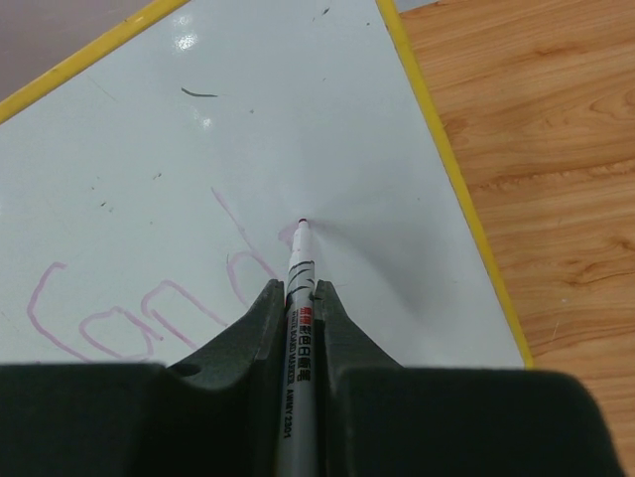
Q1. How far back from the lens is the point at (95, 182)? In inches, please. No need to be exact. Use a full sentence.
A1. Measured from the camera, the point at (95, 182) is 6 inches away.

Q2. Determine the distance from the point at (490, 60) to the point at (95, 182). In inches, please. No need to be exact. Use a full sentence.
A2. The distance from the point at (490, 60) to the point at (95, 182) is 13 inches.

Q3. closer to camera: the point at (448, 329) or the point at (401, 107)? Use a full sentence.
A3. Of the point at (448, 329) and the point at (401, 107), nearest the camera position is the point at (401, 107).

